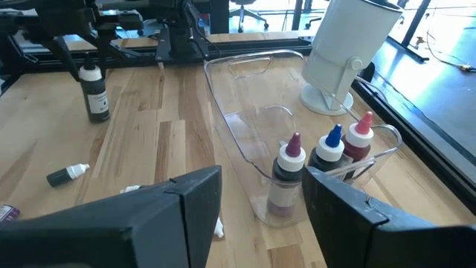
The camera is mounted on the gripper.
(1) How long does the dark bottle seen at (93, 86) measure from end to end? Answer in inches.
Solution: Approx. 4.5 inches.
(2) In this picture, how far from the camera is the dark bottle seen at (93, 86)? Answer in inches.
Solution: Approx. 15.4 inches.
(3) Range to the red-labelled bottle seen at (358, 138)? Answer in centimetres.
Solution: Approx. 27.6 centimetres.
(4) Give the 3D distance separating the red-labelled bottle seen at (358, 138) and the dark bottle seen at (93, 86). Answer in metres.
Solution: Approx. 0.402 metres.
